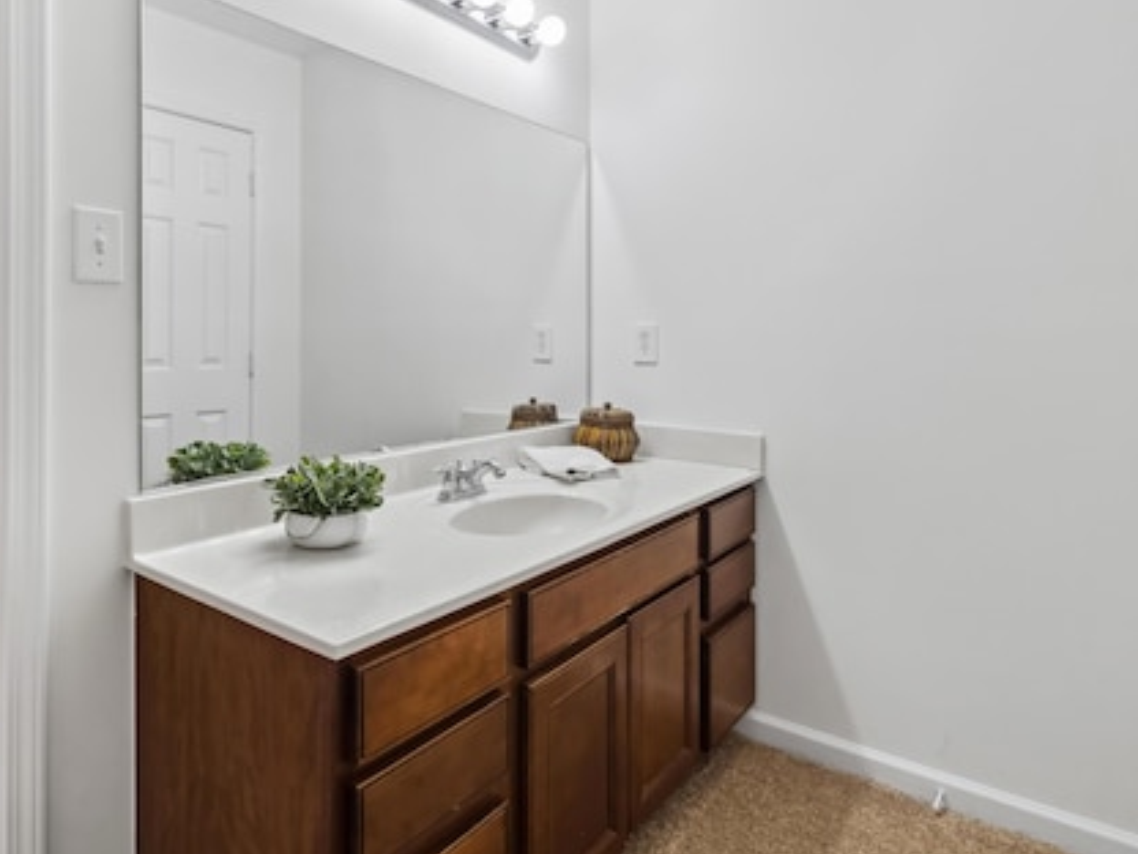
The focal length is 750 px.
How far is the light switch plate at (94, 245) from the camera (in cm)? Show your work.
Endpoints: (98, 207), (98, 284)
True size ≈ 12.7 cm
Apparent size = 284 - 207 = 77 px
Distance = focal length · true size / apparent size = 750 · 12.7 / 77 = 123.7 cm
